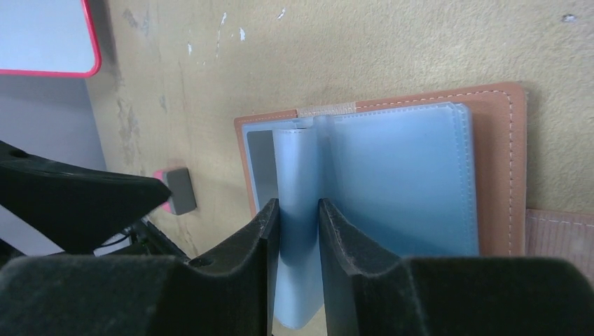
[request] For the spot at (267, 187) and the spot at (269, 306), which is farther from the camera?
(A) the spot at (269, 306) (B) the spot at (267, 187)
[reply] B
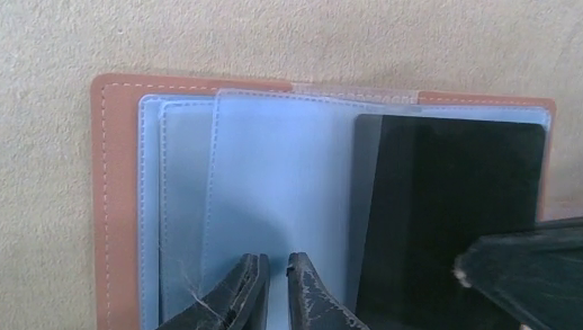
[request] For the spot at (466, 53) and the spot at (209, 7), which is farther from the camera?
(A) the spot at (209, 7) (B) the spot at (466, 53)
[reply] B
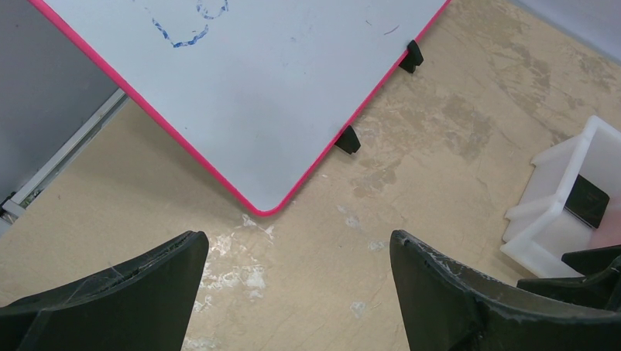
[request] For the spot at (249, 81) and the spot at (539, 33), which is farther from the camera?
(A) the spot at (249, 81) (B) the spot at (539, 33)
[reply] B
